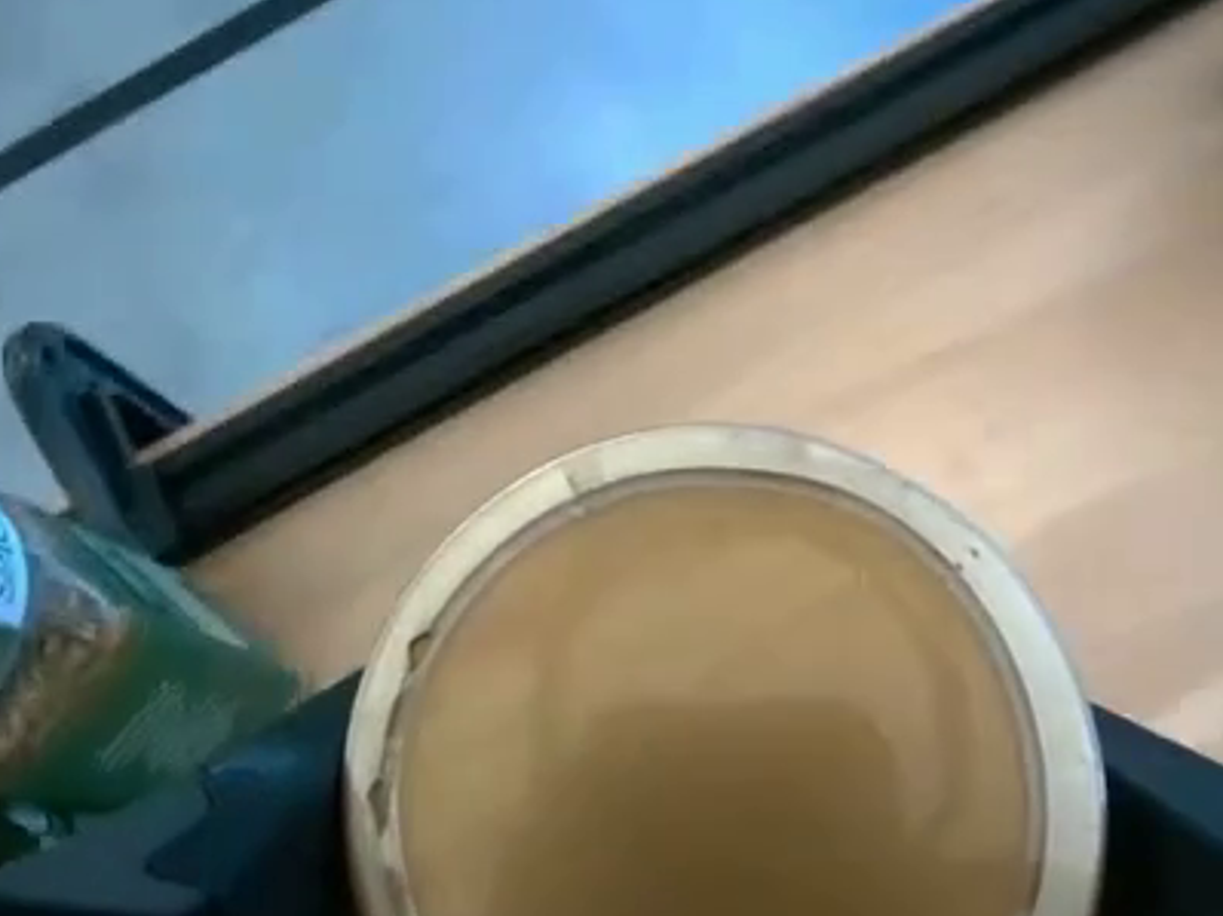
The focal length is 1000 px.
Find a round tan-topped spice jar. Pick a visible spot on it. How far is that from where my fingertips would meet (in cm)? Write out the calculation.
Where the fingertips would meet: at (693, 713), depth: about 11.0 cm
Round tan-topped spice jar: at (724, 770), depth: about 7.8 cm
Ahead = object depth - fingertip depth = 7.8 - 11.0 = -3.2 cm
Right of the fingertips: about 0.0 cm
Down from the fingertips: about -0.1 cm
Total distance = sqrt(ahead^2 + right^2 + down^2) = sqrt((-3.2)^2 + 0.0^2 + (-0.1)^2) = 3.2 cm
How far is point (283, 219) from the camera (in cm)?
132.3
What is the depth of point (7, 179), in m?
1.44
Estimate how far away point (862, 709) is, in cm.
7.7
